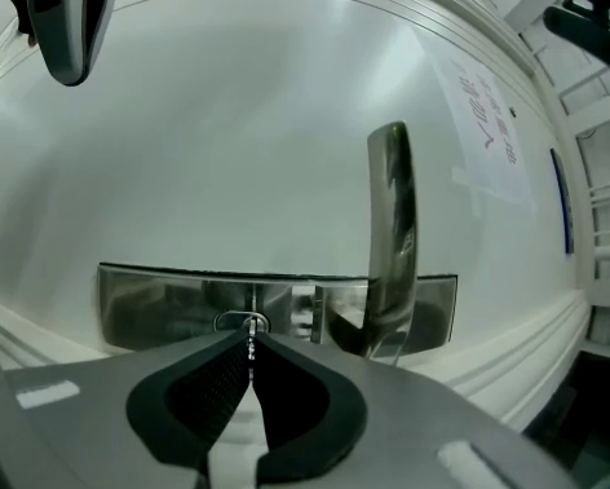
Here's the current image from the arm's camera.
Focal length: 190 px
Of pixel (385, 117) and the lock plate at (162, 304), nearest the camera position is the lock plate at (162, 304).
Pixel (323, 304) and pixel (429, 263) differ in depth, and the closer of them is pixel (323, 304).
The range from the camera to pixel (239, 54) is 14.6 centimeters.
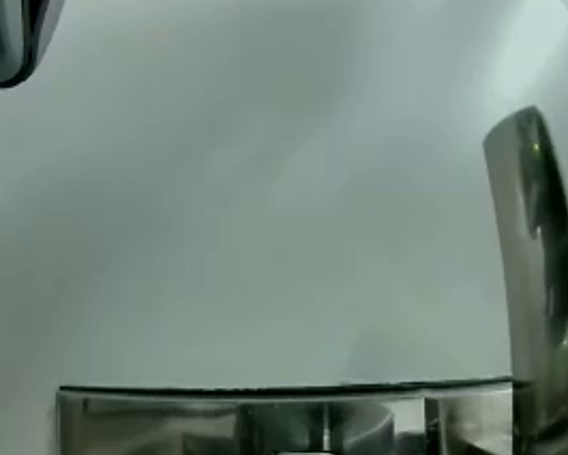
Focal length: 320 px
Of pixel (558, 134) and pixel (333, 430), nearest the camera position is pixel (333, 430).
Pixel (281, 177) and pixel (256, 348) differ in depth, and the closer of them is pixel (256, 348).
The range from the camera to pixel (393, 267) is 14.9 centimeters.
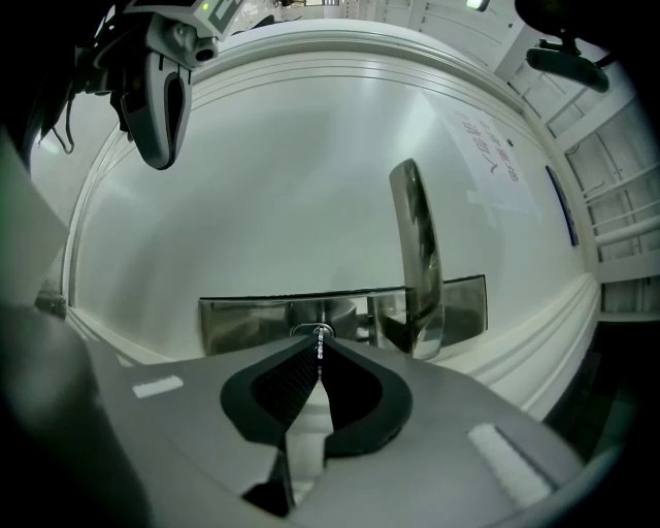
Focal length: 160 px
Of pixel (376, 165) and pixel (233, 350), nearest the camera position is pixel (233, 350).
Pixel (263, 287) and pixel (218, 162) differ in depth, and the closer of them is pixel (263, 287).
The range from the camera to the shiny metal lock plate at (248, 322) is 13.6 centimeters.
